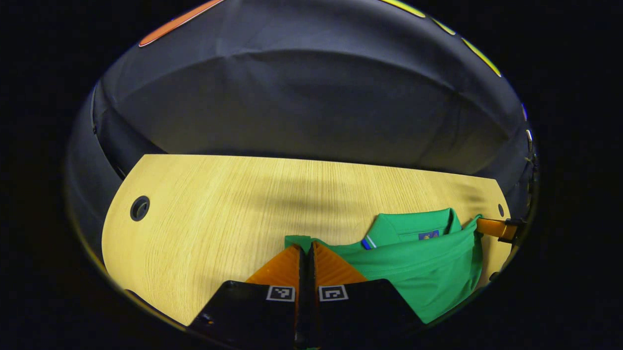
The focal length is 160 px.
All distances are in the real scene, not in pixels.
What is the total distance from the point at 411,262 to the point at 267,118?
26.2cm

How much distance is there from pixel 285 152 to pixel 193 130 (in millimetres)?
156

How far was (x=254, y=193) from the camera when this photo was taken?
185 mm

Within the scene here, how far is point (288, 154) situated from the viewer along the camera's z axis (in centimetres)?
22.6

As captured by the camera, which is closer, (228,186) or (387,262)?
(387,262)

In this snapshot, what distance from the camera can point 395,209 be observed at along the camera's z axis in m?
0.179

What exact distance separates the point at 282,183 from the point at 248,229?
0.078 m

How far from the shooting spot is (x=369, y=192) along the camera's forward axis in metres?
0.196

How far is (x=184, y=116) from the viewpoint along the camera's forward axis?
16.6cm

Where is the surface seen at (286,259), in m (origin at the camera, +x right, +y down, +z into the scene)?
(-0.020, 0.077, 0.109)

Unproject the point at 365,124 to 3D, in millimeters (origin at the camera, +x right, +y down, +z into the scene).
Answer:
(69, -73, 184)

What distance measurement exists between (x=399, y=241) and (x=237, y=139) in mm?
261

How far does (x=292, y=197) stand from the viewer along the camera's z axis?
0.184 m

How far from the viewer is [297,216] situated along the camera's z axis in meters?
0.167

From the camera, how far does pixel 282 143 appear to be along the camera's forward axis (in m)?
0.213

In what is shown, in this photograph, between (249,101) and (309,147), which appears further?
(309,147)

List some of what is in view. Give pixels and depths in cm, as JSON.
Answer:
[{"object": "wooden counter", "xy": [216, 216], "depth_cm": 15.7}, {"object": "green shirt", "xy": [424, 268], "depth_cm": 12.0}]

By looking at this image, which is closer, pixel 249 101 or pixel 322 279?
pixel 322 279
